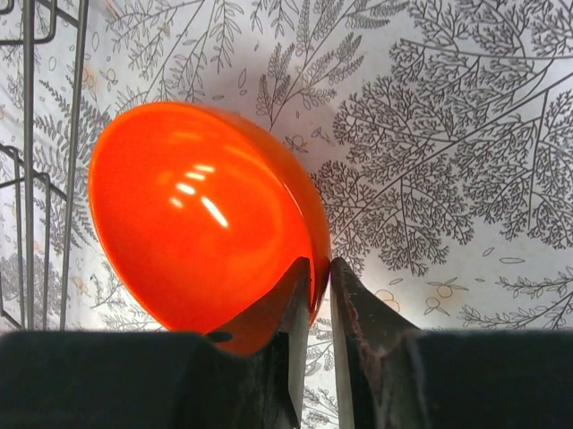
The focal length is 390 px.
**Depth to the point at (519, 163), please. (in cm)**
around 13.7 cm

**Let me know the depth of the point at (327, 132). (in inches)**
around 6.8 in

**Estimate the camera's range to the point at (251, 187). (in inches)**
around 7.1 in

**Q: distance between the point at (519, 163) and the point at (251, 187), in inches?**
around 4.4 in

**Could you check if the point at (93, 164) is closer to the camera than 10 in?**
yep

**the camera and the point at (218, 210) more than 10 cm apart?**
yep

